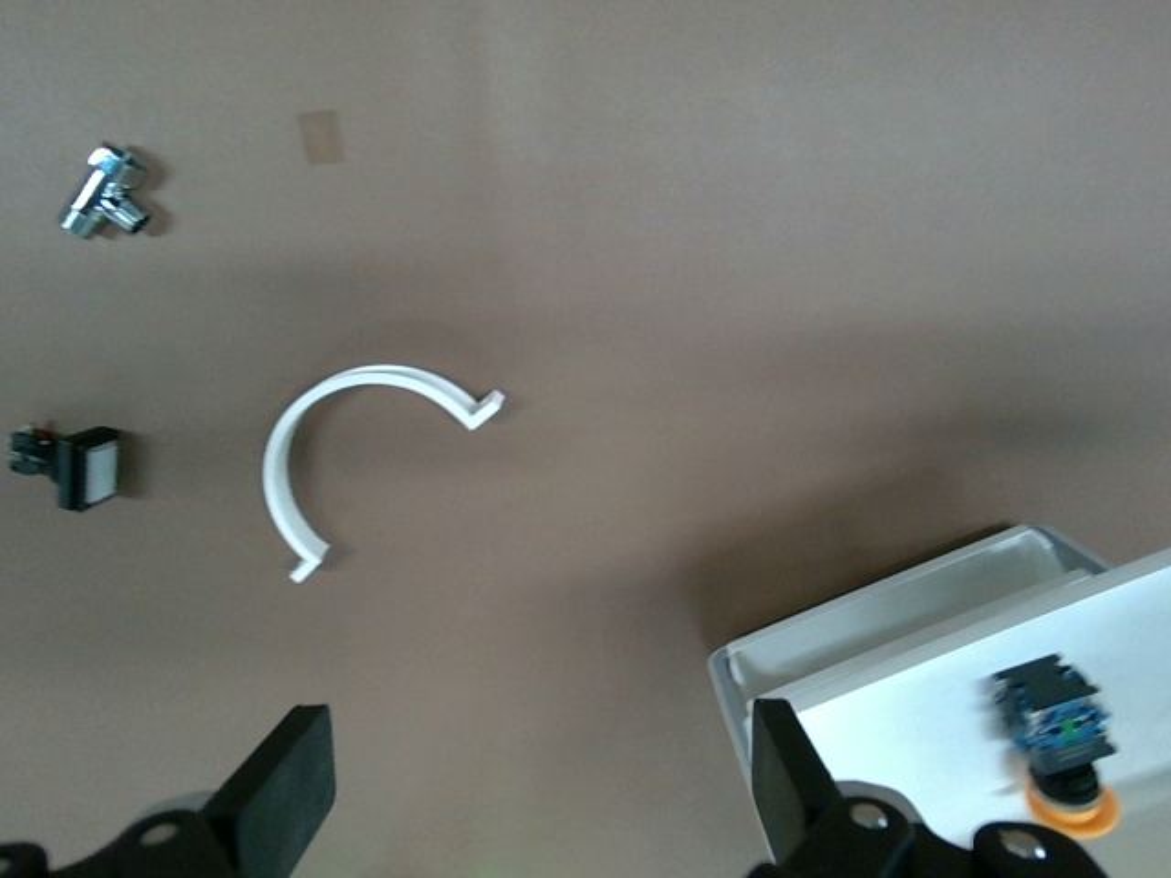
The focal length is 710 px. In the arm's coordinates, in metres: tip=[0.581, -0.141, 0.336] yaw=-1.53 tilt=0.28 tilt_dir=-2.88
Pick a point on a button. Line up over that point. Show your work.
Button: pixel (1058, 732)
Spot straight below the gripper: (542, 363)
Error right in the image ≈ 0.292 m
Error up in the image ≈ -0.188 m
Image right, in the arm's axes = (cos(yaw), sin(yaw)) = (cos(-1.53), sin(-1.53)) = (0.041, -0.999)
Image up, in the arm's axes = (-sin(yaw), cos(yaw)) = (0.999, 0.041)
Move = error right · image right + error up · image up = 0.292 · (0.041, -0.999) + (-0.188) · (0.999, 0.041) = (-0.176, -0.299) m
Target = tip + move = (0.581, -0.141) + (-0.176, -0.299) = (0.405, -0.440) m
Distance to move = √((-0.176)² + (-0.299)²) = 0.347 m
Lined up before moving (within 0.02 m)? 0.347 ≥ 0.02, so no
